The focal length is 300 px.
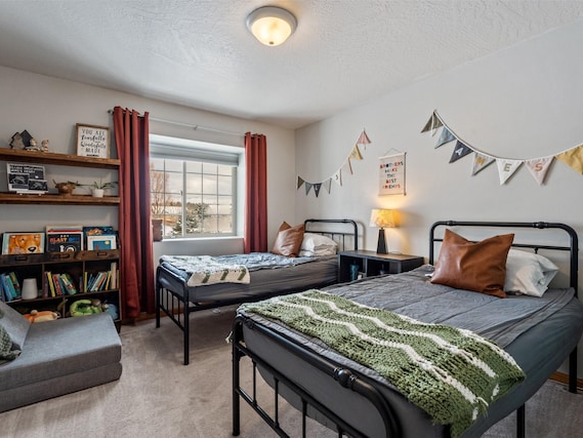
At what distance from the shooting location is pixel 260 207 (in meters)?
4.14

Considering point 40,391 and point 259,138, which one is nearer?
point 40,391

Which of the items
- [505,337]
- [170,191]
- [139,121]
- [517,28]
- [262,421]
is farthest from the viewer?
[170,191]

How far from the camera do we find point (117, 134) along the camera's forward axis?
3.10 metres

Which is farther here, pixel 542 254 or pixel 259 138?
pixel 259 138

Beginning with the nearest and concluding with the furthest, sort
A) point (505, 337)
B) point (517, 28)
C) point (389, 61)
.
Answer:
1. point (505, 337)
2. point (517, 28)
3. point (389, 61)

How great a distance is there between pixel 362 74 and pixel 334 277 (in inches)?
81.6

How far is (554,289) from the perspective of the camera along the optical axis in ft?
6.75

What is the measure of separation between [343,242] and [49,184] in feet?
10.5

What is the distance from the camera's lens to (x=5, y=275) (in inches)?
98.6

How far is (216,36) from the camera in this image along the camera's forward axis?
7.20 feet

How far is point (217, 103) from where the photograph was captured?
3494 millimetres

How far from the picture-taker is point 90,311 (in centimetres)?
284

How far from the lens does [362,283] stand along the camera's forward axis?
214 cm

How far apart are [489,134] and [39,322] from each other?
3.97 meters

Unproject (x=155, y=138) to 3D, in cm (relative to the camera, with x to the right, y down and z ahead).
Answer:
(-161, -94, 356)

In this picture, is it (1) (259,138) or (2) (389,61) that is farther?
(1) (259,138)

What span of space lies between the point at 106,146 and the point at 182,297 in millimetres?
1814

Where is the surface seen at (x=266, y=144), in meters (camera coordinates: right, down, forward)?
(-0.35, -1.05, 4.27)

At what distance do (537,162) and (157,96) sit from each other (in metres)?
3.57

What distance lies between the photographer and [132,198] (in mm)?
3204

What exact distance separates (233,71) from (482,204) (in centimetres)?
243

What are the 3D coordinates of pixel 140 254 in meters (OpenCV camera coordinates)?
(-1.63, 0.39, 3.26)
